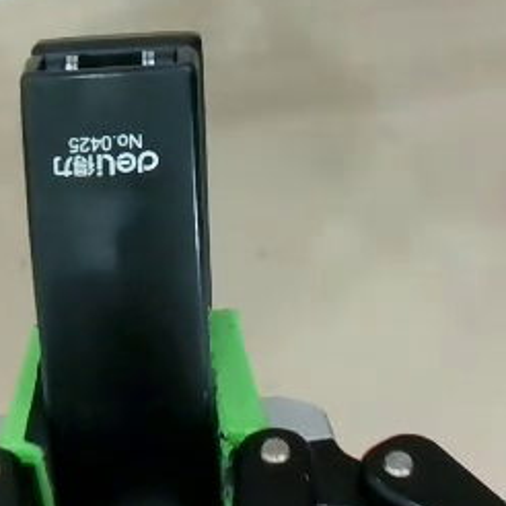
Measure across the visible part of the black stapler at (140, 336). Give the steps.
Physical size ≈ 2.6 cm
Opposite edges: (39, 342), (209, 333)
Apparent size = sqrt((209 - 39)^2 + (342 - 333)^2) = 170 px
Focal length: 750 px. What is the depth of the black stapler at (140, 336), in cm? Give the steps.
Distance from the camera = focal length * physical size / apparent size = 750 * 2.6 / 170 = 11.5 cm
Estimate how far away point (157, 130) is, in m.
0.11
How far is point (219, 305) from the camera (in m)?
0.39
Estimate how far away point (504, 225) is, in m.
0.40
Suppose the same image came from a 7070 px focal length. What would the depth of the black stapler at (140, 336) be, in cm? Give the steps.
Distance from the camera = focal length * physical size / apparent size = 7070 * 2.6 / 170 = 108.1 cm
